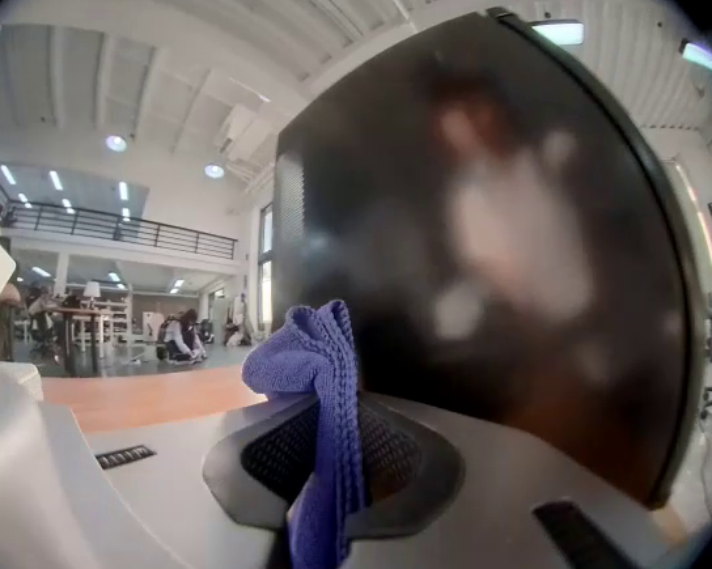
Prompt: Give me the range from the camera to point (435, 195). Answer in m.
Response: The depth is 0.12 m.

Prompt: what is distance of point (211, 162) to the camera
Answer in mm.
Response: I'd estimate 4532 mm.

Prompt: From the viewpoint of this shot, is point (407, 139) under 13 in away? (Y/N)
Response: Y.

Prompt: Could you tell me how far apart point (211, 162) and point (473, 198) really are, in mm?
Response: ~7183 mm

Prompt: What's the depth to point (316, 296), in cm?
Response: Around 18 cm.

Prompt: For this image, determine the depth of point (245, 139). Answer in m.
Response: Its depth is about 3.81 m.

